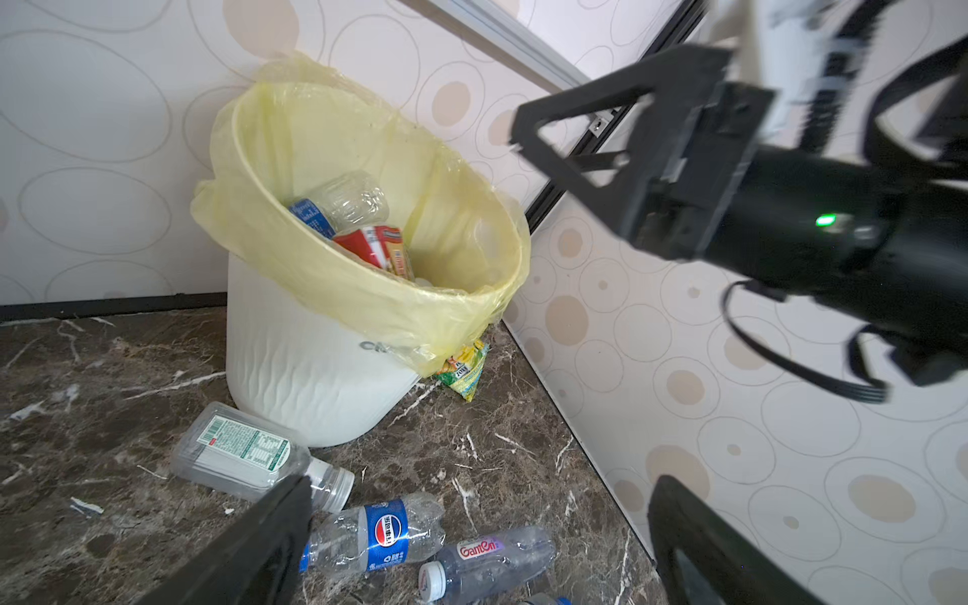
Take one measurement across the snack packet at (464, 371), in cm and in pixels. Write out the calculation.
Actual span: about 10.4 cm
Edge pixels: (451, 389), (485, 344)
Apparent span = sqrt((485 - 451)^2 + (389 - 344)^2) = 56 px
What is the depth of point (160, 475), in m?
0.325
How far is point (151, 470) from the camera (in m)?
0.324
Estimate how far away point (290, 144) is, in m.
0.337
